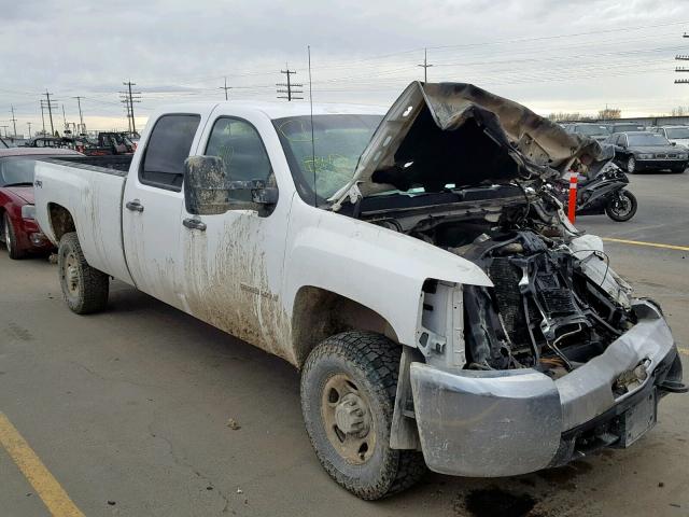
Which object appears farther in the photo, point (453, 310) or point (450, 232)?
point (450, 232)

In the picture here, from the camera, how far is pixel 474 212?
3.99 meters

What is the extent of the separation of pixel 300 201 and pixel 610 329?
1814 mm

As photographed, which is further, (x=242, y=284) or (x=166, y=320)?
(x=166, y=320)

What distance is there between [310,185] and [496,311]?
126 centimetres

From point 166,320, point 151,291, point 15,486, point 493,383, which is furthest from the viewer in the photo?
point 166,320

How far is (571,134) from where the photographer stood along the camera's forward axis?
3.75 meters

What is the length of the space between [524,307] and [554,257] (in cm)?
51

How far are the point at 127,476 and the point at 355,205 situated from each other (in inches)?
75.2

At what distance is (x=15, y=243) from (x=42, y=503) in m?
7.29

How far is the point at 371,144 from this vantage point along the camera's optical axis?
3.40 meters

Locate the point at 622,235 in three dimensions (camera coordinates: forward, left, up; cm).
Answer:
(1137, -478, 40)

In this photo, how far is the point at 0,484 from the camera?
350cm

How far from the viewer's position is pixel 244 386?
4.81m

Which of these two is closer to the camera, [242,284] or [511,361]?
[511,361]

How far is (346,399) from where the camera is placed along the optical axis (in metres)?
3.32

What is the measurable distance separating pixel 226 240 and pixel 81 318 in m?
3.24

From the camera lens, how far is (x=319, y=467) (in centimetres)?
364

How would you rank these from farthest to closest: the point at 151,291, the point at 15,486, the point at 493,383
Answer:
the point at 151,291 > the point at 15,486 > the point at 493,383

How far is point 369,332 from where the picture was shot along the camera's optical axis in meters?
3.40

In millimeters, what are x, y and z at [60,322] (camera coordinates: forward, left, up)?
(6469, 2773, -626)

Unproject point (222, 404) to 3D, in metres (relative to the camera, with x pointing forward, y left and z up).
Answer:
(4.49, 0.83, -0.99)

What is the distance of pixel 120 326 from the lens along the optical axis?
6.28m
